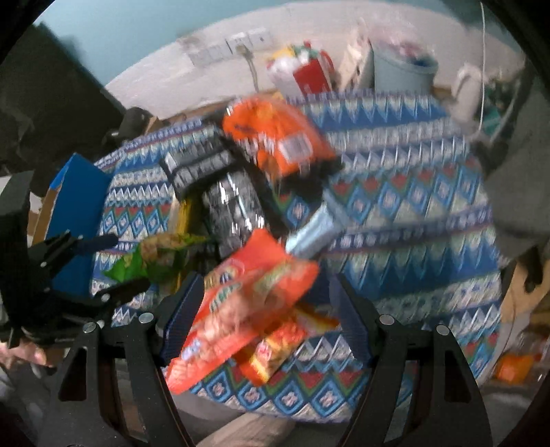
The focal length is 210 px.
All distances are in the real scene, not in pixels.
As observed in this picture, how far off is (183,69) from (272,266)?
930mm

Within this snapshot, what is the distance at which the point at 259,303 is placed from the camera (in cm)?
13.7

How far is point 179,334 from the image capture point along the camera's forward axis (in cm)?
7.6

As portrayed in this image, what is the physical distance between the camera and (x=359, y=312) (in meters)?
0.077

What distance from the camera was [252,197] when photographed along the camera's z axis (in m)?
0.230

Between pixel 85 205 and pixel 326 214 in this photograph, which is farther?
pixel 85 205

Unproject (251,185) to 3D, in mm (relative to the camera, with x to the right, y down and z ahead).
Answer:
(-17, -42, 238)

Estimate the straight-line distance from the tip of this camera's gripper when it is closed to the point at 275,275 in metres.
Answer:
0.015

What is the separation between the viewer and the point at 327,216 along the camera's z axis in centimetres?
20.6

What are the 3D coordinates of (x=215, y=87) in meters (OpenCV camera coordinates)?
(-0.228, -0.601, 0.789)

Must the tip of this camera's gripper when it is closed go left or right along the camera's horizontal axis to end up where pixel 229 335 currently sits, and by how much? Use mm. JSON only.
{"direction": "left", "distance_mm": 27}

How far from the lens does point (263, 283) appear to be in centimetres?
14.2

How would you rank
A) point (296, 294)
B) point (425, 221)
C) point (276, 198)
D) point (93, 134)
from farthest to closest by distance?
point (93, 134) → point (276, 198) → point (425, 221) → point (296, 294)

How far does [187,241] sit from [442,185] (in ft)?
0.959

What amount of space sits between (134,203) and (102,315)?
0.250 metres

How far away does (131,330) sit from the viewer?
62mm

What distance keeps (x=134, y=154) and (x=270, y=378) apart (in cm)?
42.9

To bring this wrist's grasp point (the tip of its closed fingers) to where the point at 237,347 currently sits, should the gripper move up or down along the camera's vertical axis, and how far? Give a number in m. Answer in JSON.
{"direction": "down", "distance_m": 0.051}

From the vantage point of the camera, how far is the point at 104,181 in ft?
1.176

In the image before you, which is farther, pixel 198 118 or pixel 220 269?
pixel 198 118

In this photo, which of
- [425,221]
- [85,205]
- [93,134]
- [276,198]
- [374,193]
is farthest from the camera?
[93,134]

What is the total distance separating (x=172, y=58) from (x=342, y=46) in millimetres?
666

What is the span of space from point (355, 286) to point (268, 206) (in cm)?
13.5

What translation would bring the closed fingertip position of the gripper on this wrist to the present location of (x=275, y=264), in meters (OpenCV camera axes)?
(0.006, -0.004, 0.032)

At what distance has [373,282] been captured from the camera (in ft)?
0.624

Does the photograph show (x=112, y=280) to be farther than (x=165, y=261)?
Yes

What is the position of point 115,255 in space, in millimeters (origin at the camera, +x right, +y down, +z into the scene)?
(-250, 55, 284)
